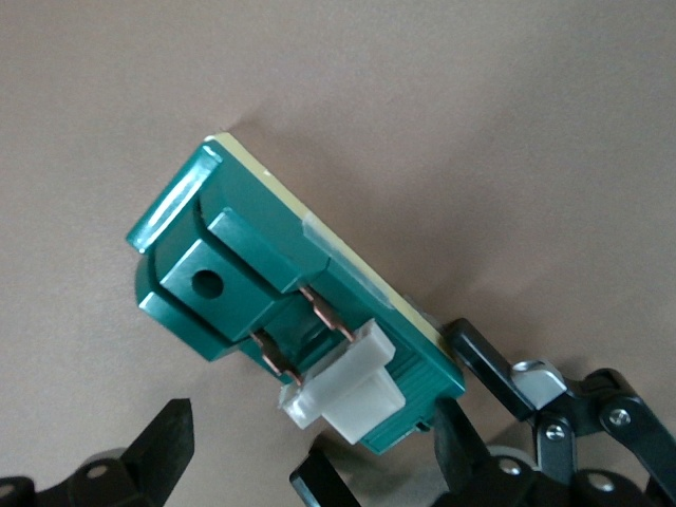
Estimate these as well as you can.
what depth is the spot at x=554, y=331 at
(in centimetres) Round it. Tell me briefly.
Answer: Around 16 centimeters.
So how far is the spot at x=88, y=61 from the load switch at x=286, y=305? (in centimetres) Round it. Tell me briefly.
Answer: Somewhere around 11 centimeters.
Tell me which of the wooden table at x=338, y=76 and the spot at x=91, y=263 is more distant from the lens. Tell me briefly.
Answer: I don't see any wooden table in this image.
